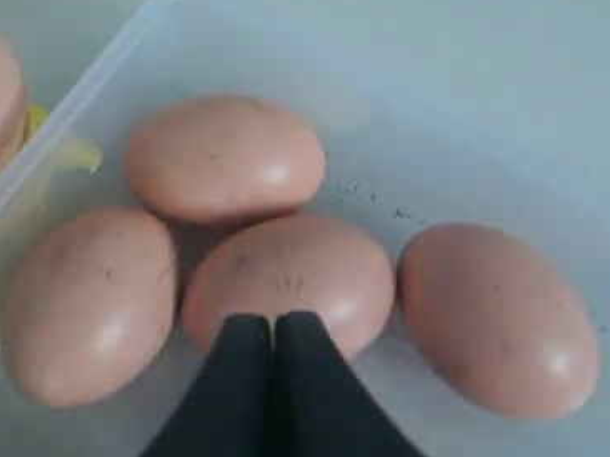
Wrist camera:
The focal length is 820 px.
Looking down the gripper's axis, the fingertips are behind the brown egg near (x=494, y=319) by 7 centimeters.
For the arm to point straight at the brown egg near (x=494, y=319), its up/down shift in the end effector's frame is 4 centimeters down.
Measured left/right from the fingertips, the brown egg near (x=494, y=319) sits 6 centimeters right.
